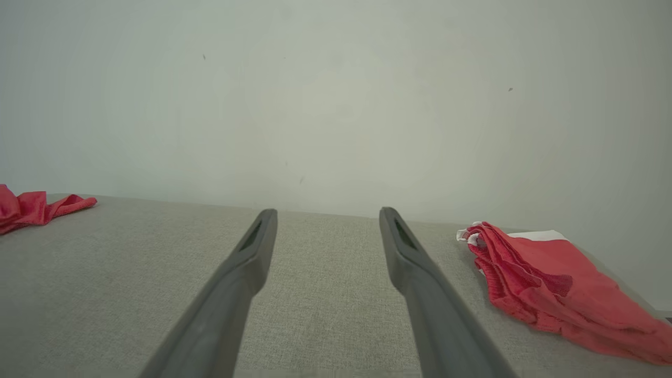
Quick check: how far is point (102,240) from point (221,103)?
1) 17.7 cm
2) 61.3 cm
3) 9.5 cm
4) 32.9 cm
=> 4)
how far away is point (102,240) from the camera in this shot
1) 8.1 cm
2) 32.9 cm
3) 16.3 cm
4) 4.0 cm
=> 2)
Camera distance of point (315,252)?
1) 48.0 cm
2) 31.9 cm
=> 2)
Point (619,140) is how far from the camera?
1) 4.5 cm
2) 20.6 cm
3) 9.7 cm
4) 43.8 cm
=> 4)
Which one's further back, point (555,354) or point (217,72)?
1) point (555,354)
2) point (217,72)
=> 2)
